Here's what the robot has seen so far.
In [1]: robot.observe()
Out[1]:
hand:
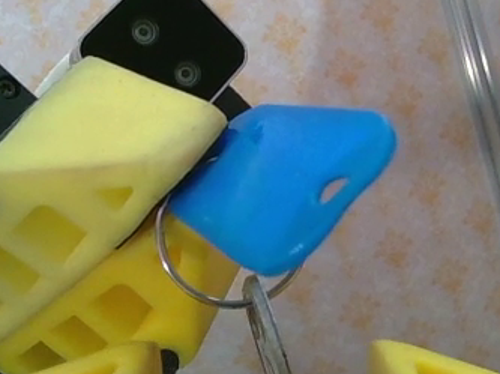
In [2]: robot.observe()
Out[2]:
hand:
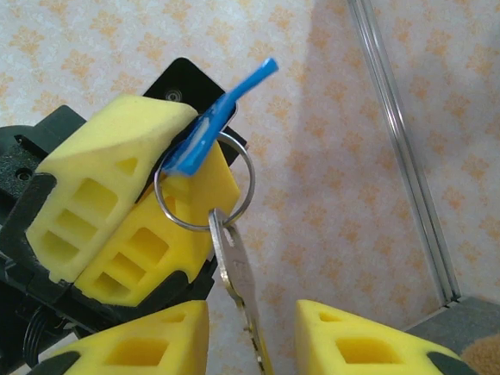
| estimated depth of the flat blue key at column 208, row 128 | 7.1 centimetres. |
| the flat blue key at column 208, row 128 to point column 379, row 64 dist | 80.3 centimetres. |
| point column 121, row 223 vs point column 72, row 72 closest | Point column 121, row 223. |
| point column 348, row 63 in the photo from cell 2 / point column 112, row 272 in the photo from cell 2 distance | 77.9 centimetres. |
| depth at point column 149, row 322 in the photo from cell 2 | 7.6 centimetres. |
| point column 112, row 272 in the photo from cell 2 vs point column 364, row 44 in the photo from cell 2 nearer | Point column 112, row 272 in the photo from cell 2. |
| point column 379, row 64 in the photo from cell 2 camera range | 76.5 centimetres. |
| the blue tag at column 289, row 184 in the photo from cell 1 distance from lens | 6.8 centimetres. |
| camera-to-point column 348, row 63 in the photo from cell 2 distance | 76.5 centimetres. |
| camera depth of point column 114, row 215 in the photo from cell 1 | 9.4 centimetres. |
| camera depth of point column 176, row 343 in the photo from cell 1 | 10.8 centimetres. |
